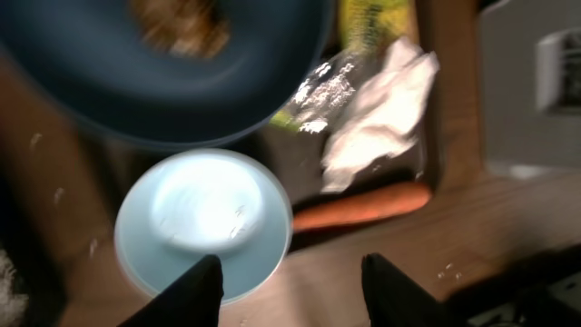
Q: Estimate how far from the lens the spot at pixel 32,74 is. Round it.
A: Around 17 centimetres.
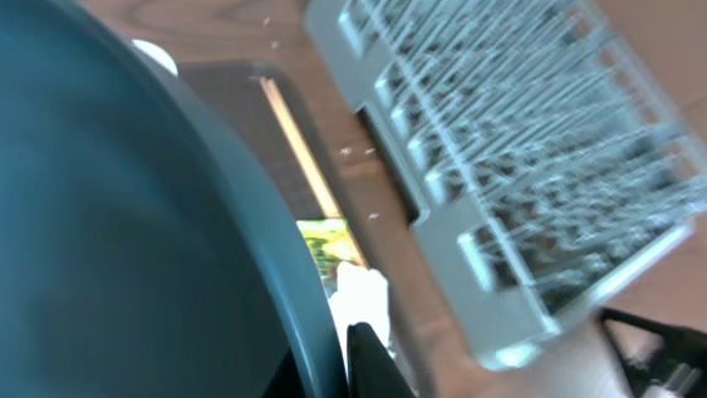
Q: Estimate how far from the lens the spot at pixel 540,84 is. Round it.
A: Around 58 centimetres.
